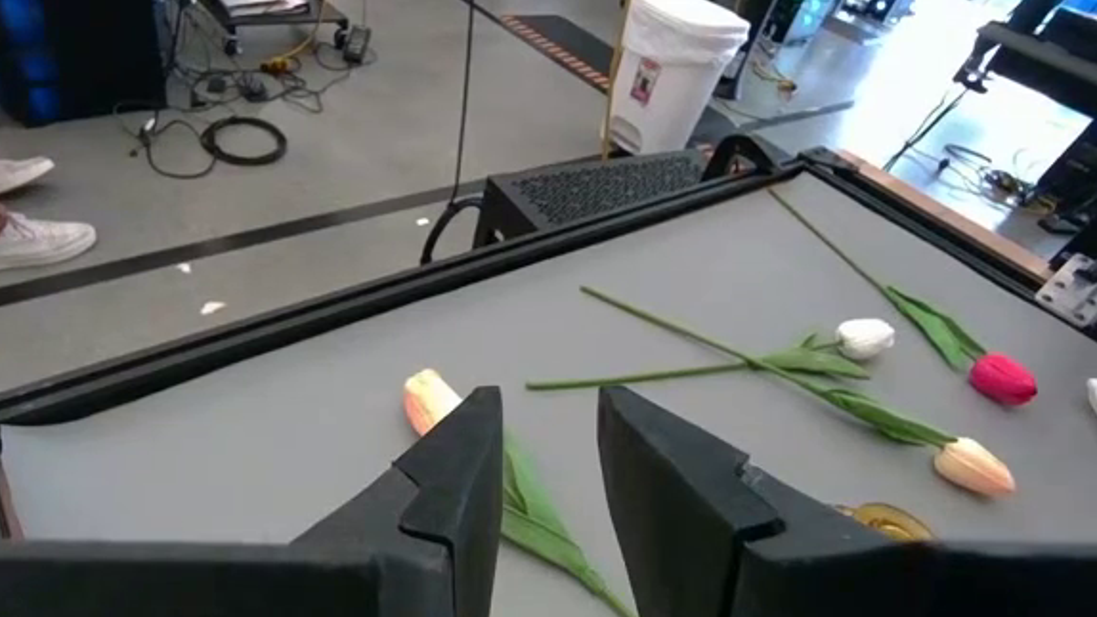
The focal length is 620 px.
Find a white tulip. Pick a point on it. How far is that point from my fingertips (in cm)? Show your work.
Where the fingertips would meet: at (549, 423), depth ≈ 11.0 cm
White tulip: at (862, 335), depth ≈ 51.6 cm
Ahead = object depth - fingertip depth = 51.6 - 11.0 = 40.6 cm
Right of the fingertips ≈ 30.1 cm
Down from the fingertips ≈ -0.3 cm
Total distance = sqrt(ahead^2 + right^2 + down^2) = sqrt(40.6^2 + 30.1^2 + (-0.3)^2) = 50.5 cm
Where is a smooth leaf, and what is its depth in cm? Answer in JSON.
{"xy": [960, 348], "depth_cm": 55.9}
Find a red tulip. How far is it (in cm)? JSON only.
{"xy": [1004, 379], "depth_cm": 51.2}
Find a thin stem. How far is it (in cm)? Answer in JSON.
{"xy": [778, 197], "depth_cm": 71.4}
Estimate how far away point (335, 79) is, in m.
2.567
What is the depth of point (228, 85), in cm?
235.1
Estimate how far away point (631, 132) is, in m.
2.508
